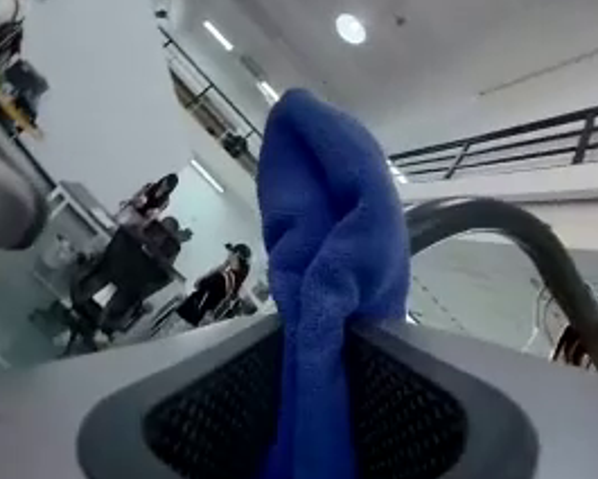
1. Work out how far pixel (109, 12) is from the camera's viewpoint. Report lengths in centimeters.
414.8 cm.
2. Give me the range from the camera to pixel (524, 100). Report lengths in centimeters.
282.2 cm.
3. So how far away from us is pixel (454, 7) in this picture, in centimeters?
325.6 cm.
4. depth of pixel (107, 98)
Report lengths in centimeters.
422.3 cm.
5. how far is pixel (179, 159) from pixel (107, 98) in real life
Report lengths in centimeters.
137.5 cm.
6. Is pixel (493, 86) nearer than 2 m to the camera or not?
No.
